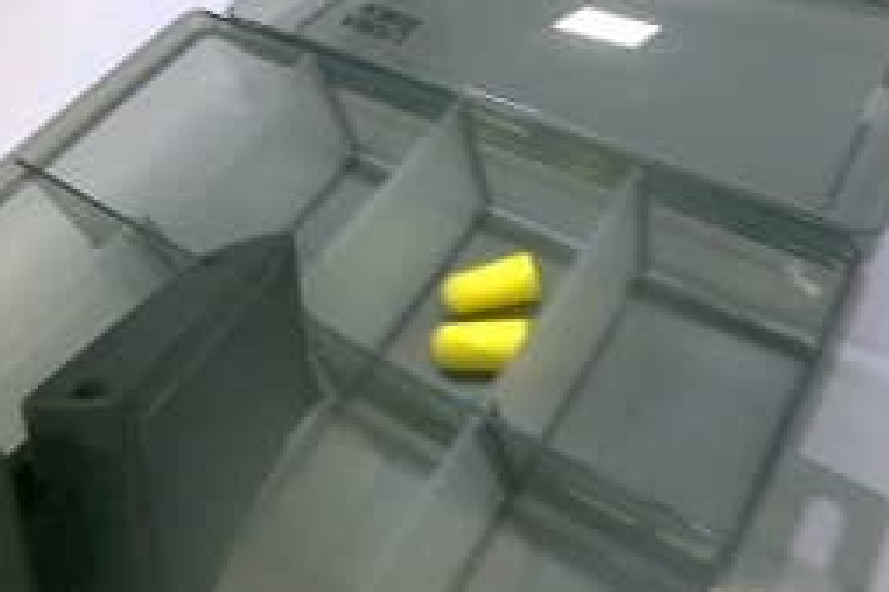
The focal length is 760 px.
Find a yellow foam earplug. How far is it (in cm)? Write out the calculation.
Pixel: (498, 281)
Edges: (446, 297), (538, 274)
Apparent size = √((538 - 446)² + (297 - 274)²) = 95 px
Physical size ≈ 2.4 cm
Depth = focal length × physical size / apparent size = 760 × 2.4 / 95 = 19.2 cm
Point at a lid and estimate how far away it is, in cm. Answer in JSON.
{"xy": [729, 47], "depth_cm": 24.6}
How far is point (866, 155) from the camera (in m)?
0.21
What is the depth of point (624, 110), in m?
0.23
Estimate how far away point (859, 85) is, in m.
0.23
